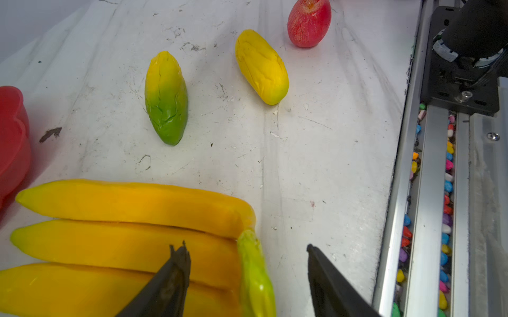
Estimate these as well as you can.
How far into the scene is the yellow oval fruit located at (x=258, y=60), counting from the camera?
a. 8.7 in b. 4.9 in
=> a
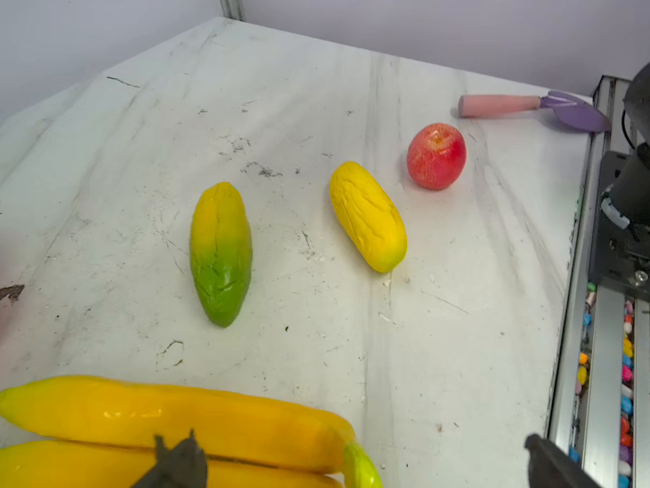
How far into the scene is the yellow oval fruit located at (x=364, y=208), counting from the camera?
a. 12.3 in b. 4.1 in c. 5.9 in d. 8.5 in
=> a
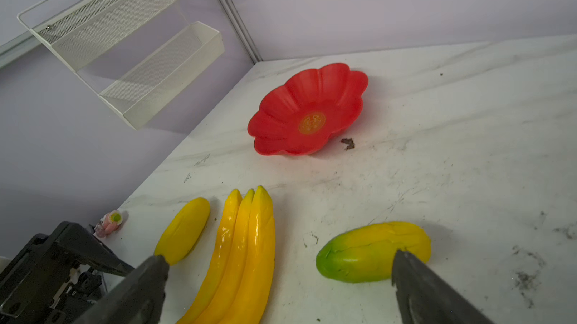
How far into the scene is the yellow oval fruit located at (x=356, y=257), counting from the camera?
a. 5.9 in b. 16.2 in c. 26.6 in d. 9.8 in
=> d
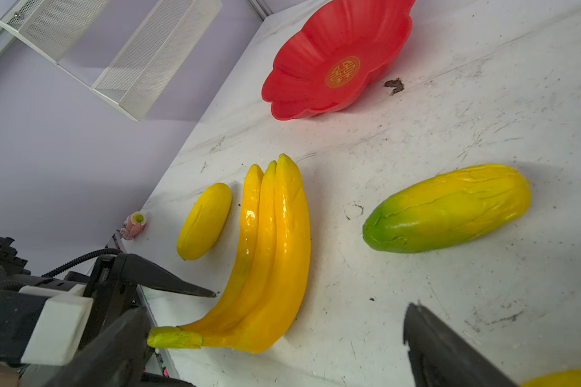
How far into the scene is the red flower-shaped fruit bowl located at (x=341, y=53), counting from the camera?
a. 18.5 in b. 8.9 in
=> a
